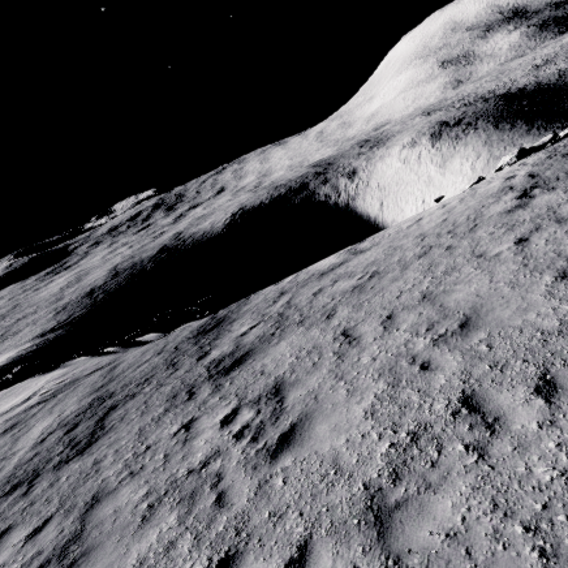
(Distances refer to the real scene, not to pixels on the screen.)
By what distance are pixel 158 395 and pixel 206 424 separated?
3050 mm

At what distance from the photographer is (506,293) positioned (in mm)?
8393

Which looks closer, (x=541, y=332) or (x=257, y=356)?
(x=541, y=332)

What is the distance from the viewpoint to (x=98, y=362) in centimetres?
1899

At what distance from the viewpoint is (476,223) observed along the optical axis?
13000 mm

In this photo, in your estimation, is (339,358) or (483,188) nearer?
(339,358)

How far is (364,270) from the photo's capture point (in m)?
13.4

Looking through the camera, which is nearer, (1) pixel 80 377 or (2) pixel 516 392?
(2) pixel 516 392

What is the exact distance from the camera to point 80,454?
393 inches

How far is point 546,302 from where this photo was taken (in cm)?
750

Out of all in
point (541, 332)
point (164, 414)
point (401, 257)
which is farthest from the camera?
point (401, 257)

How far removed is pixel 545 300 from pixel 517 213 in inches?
222

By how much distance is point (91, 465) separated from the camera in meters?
9.18

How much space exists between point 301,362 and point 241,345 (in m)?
2.99

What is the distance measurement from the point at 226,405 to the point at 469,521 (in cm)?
579

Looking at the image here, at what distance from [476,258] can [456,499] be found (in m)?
7.31

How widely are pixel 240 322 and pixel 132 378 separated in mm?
3900

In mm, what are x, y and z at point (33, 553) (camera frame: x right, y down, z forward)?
(-4426, 4777, 7164)

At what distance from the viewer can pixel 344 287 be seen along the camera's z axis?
1276 cm

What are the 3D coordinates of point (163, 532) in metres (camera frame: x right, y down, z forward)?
(-1.87, 3.87, 6.26)

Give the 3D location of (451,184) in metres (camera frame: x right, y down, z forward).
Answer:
(29.46, -17.15, 73.82)

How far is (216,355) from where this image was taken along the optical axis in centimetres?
1211

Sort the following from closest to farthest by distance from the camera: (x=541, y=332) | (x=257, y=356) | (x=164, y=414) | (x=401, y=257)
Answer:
1. (x=541, y=332)
2. (x=164, y=414)
3. (x=257, y=356)
4. (x=401, y=257)
